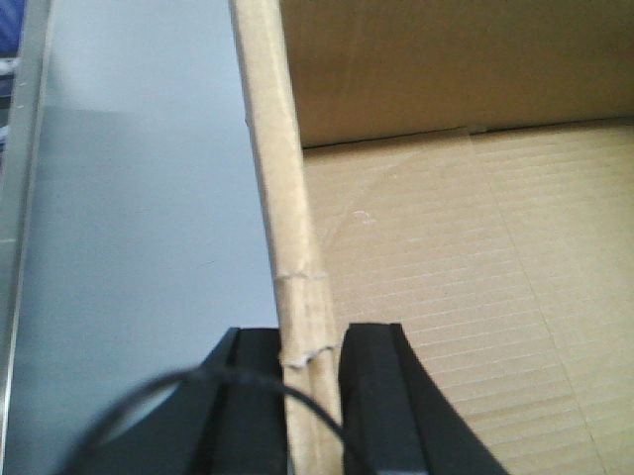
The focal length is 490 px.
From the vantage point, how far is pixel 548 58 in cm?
28.9

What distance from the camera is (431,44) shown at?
10.28 inches

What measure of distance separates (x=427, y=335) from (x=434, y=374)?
21 mm

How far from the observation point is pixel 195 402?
7.8cm

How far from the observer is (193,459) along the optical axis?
0.07 meters

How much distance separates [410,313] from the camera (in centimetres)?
29.1

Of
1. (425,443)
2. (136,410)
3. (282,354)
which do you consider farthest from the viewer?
(136,410)

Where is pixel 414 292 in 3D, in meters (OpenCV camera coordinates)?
(0.068, 0.046, 0.301)

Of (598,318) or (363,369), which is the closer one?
(363,369)

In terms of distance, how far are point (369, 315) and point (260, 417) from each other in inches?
8.38

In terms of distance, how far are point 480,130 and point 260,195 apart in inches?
11.48

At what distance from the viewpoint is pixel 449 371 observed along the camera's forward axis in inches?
10.97

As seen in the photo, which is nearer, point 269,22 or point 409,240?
point 269,22

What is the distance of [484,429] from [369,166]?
173 mm

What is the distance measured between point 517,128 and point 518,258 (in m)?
0.10

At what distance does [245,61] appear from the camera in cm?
10.9

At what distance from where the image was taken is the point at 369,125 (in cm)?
32.4

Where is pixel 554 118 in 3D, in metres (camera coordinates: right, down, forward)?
(0.180, -0.073, 0.353)

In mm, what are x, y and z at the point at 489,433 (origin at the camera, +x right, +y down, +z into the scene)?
(101, 117, 266)

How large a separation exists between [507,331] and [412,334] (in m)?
0.06

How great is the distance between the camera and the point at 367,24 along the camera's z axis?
0.24m

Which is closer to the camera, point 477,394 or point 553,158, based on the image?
point 477,394

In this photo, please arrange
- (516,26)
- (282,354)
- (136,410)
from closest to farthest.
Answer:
(282,354) → (516,26) → (136,410)
